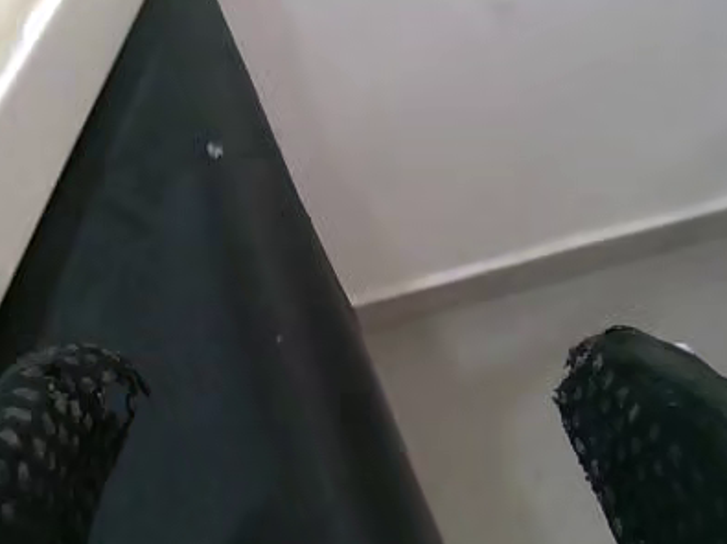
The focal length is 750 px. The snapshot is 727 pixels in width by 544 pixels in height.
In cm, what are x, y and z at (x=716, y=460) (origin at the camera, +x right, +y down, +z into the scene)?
(3.3, 1.8, 7.1)

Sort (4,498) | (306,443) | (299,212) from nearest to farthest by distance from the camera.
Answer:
(4,498) → (306,443) → (299,212)

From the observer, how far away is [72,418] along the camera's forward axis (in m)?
0.08

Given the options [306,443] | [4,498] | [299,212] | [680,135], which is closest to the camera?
[4,498]

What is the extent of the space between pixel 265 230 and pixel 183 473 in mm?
78

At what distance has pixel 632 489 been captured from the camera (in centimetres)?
8.5

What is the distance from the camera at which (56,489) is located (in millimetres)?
71

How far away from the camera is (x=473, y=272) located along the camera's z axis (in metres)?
1.03

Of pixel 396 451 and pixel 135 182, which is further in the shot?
pixel 135 182

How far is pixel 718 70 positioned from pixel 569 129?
0.602 ft

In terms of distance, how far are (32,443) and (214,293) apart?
12.3 cm

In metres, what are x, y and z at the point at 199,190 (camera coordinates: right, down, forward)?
(-0.050, -0.024, 0.222)

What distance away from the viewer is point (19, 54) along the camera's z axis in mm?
206

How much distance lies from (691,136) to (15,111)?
92.2 cm

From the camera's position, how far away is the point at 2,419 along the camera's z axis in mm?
69

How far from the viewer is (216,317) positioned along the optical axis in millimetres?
185

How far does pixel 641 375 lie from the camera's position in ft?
0.28

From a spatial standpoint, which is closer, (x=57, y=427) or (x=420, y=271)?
(x=57, y=427)

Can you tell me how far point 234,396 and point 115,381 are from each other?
0.08 meters

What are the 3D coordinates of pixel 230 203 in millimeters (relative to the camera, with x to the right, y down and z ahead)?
(-39, -20, 217)

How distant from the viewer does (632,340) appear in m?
0.09

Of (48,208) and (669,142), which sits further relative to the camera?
(669,142)

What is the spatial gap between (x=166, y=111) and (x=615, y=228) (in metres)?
0.89
